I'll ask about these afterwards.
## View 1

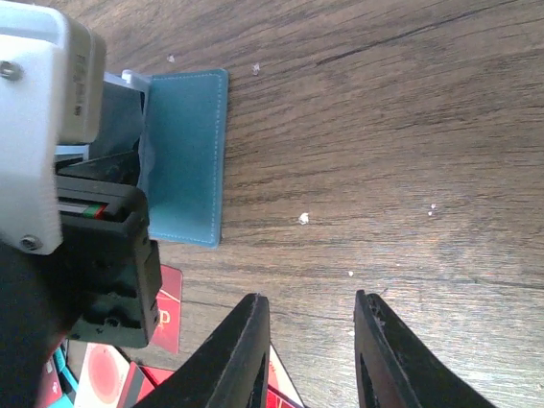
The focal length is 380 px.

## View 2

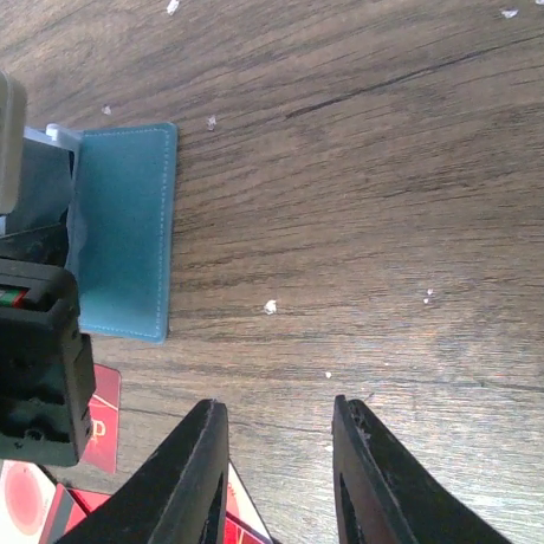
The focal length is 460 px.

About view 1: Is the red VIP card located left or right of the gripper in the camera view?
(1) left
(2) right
1
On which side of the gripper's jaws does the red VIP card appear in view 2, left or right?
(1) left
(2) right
1
